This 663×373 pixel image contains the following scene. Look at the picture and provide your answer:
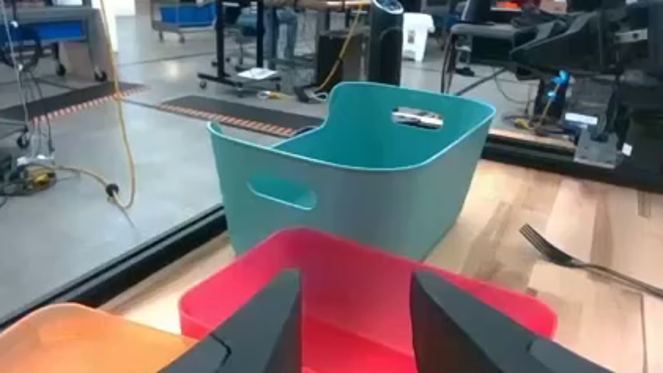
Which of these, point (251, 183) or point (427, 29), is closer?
point (251, 183)

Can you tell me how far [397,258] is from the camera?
1.100 ft

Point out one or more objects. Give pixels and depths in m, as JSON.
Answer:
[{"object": "red bin", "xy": [337, 306], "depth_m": 0.364}]

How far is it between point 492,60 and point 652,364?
862 millimetres

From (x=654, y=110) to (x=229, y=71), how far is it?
4.554 m

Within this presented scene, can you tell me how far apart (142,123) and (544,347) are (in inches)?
156.96

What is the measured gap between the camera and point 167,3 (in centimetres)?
581.7

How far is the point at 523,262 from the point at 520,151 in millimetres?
301

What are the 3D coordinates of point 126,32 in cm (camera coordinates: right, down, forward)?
(-222.6, -167.3, 548.3)

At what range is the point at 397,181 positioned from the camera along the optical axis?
337 millimetres

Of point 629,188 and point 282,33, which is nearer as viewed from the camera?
point 629,188

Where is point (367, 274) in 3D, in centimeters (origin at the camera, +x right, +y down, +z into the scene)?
(2.4, 6.0, 34.9)

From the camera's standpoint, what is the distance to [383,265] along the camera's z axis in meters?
0.341

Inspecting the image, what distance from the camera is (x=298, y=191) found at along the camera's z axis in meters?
0.383

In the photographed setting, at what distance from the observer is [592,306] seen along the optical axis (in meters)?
0.414

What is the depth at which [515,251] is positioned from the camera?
492 mm

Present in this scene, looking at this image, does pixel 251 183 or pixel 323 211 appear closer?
pixel 323 211

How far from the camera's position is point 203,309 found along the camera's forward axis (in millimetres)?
297
